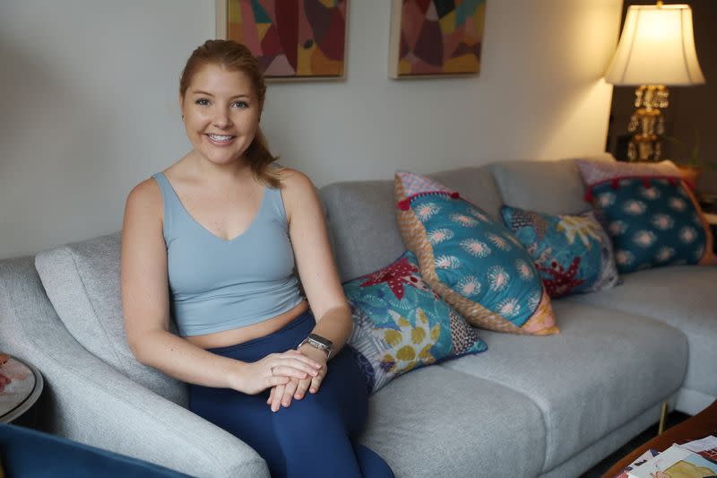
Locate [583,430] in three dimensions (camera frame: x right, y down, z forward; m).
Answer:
(0.58, 0.50, 2.00)

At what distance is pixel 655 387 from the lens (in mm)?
2295

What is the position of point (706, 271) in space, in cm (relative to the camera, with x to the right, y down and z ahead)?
(134, 12, 297)

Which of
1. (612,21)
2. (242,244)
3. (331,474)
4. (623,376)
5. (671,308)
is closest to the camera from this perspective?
(331,474)

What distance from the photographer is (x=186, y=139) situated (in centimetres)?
209

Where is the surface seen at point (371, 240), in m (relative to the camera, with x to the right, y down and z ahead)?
(0.04, 0.01, 2.27)

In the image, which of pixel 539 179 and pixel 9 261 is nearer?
pixel 9 261

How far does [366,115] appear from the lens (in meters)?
2.59

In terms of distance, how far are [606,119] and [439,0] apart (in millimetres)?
1478

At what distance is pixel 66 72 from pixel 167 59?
0.28 meters

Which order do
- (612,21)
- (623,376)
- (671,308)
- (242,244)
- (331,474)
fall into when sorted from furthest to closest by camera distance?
(612,21) > (671,308) > (623,376) > (242,244) > (331,474)

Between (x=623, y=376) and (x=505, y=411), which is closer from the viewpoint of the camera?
(x=505, y=411)

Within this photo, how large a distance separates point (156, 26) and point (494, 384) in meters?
1.24

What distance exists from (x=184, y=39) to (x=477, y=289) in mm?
1045

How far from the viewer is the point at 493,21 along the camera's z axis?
301 cm

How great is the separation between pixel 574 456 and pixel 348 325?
789 mm

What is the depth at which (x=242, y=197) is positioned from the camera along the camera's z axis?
67.1 inches

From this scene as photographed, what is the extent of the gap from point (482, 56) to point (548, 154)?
0.70 metres

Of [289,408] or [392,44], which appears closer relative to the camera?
[289,408]

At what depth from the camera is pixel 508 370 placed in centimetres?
202

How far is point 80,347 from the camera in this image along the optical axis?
1.56 meters

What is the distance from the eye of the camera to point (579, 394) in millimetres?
1984

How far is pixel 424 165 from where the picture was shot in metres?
2.86
